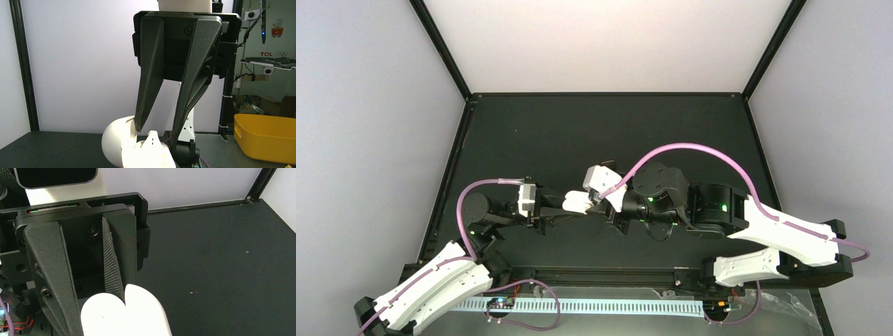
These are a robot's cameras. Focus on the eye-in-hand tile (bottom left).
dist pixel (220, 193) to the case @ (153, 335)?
around 0.864 meters
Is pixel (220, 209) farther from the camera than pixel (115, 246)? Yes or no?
yes
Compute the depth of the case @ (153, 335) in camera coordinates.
around 0.115 meters
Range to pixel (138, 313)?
around 0.121 meters
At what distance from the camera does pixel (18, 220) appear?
around 0.140 meters
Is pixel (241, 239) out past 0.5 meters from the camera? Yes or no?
yes
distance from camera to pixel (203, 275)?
around 0.633 meters
